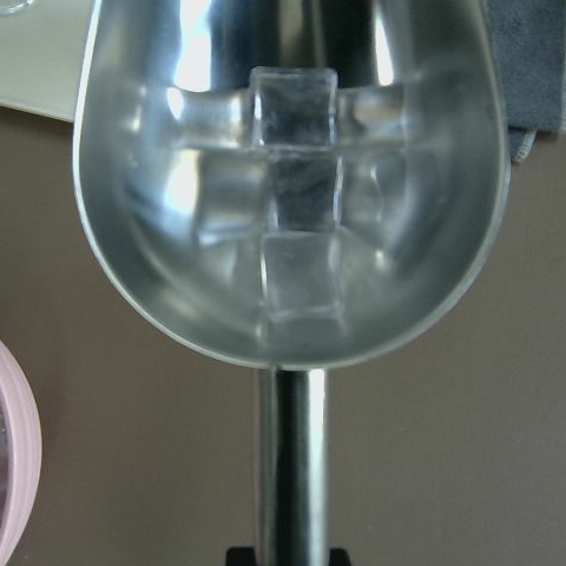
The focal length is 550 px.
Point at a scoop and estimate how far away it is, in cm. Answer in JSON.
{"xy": [291, 164], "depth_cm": 12.2}
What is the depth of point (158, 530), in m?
0.330
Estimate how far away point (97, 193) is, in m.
0.120
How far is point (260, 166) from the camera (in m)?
0.123
